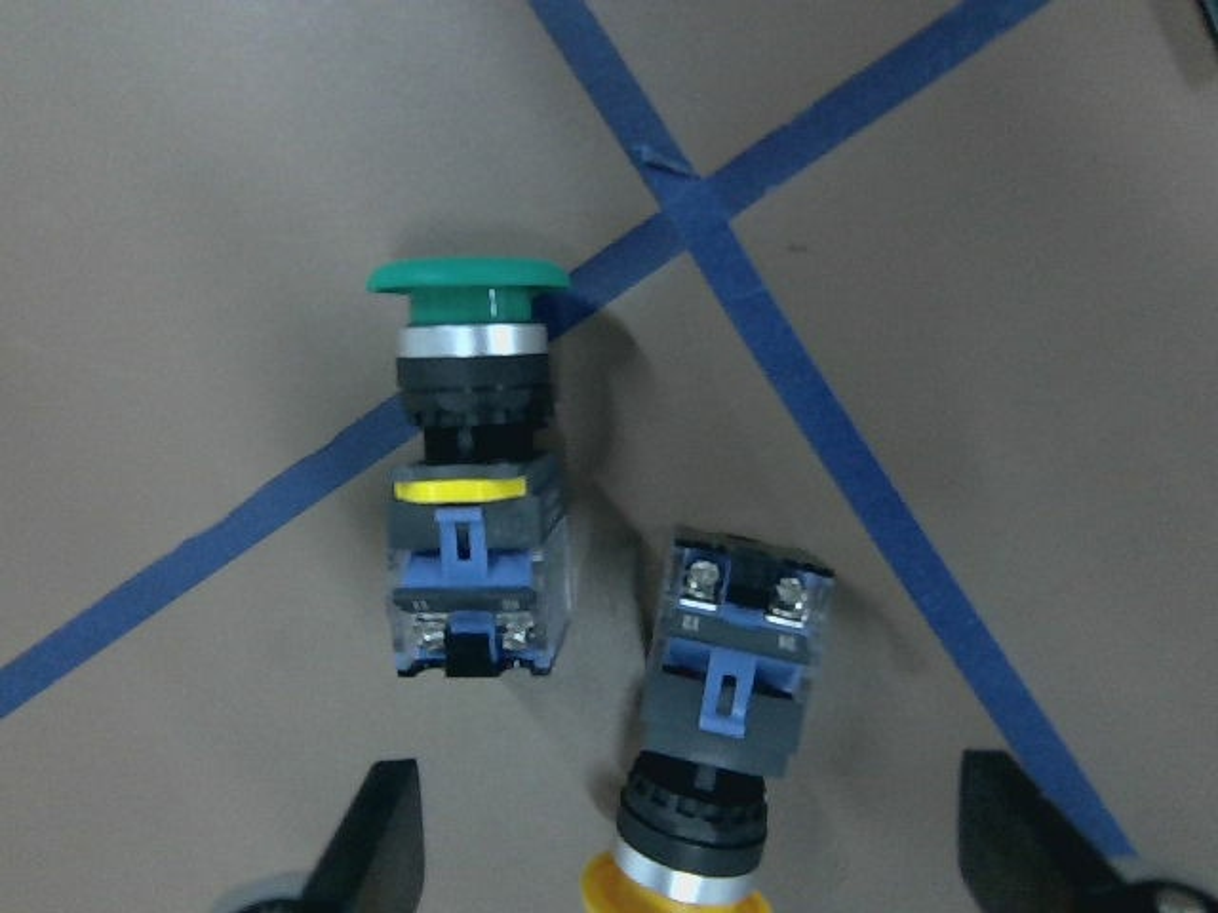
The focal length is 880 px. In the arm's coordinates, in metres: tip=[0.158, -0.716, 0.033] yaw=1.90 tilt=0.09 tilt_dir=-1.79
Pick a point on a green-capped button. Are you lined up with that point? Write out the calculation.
Green-capped button: pixel (472, 493)
Spot straight below the gripper: (682, 767)
Gap right in the picture ≈ -0.036 m
Gap up in the picture ≈ 0.052 m
Picture right, in the arm's axes = (cos(yaw), sin(yaw)) = (cos(1.90), sin(1.90)) = (-0.323, 0.946)
Picture up, in the arm's axes = (-sin(yaw), cos(yaw)) = (-0.946, -0.323)
Move = gap right * picture right + gap up * picture up = -0.036 * (-0.323, 0.946) + 0.052 * (-0.946, -0.323) = (-0.038, -0.051) m
New position = tip + move = (0.158, -0.716) + (-0.038, -0.051) = (0.120, -0.767) m
Distance to move = sqrt((-0.038)^2 + (-0.051)^2) = 0.064 m
Lined up (within 0.02 m)? 0.064 >= 0.02, so no
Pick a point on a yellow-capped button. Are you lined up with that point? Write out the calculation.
Yellow-capped button: pixel (718, 744)
Spot straight below the gripper: (682, 767)
Gap right in the picture ≈ 0.006 m
Gap up in the picture ≈ 0.006 m
Picture right, in the arm's axes = (cos(yaw), sin(yaw)) = (cos(1.90), sin(1.90)) = (-0.323, 0.946)
Picture up, in the arm's axes = (-sin(yaw), cos(yaw)) = (-0.946, -0.323)
Move = gap right * picture right + gap up * picture up = 0.006 * (-0.323, 0.946) + 0.006 * (-0.946, -0.323) = (-0.008, 0.004) m
New position = tip + move = (0.158, -0.716) + (-0.008, 0.004) = (0.150, -0.712) m
Distance to move = sqrt((-0.008)^2 + 0.004^2) = 0.009 m
Lined up (within 0.02 m)? 0.009 < 0.02, so yes
